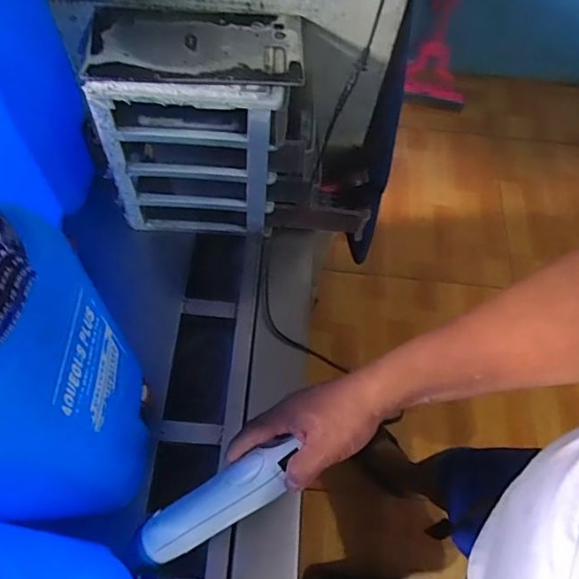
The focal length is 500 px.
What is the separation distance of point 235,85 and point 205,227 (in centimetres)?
25.4

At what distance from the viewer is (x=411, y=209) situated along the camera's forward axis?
1663 millimetres

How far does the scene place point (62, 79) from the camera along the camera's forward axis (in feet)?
2.141

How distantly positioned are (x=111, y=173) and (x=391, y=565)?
1.045 metres

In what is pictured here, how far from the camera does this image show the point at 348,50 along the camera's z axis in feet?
2.187

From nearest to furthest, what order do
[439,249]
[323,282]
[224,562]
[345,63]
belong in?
[224,562] < [345,63] < [323,282] < [439,249]

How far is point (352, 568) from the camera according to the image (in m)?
1.145

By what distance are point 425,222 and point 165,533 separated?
55.44 inches

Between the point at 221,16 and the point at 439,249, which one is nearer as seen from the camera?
the point at 221,16

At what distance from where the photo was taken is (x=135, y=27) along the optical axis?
60.3cm

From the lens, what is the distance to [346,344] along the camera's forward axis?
1.416 meters

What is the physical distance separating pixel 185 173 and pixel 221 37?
0.169 m

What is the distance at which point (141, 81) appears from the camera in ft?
1.806

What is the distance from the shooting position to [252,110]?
560 mm

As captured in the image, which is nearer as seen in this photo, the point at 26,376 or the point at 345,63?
the point at 26,376

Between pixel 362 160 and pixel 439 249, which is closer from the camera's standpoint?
pixel 362 160

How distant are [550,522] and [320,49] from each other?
60.1cm

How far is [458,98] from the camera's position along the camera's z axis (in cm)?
190.0

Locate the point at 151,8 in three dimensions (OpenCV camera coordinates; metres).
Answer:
(-0.171, -0.350, 0.625)

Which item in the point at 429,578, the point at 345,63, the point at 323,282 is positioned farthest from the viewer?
the point at 323,282

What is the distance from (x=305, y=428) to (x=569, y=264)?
227 mm

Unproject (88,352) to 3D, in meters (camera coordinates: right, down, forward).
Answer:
(-0.151, 0.048, 0.372)

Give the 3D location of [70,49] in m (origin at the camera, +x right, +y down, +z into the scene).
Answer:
(-0.293, -0.321, 0.670)
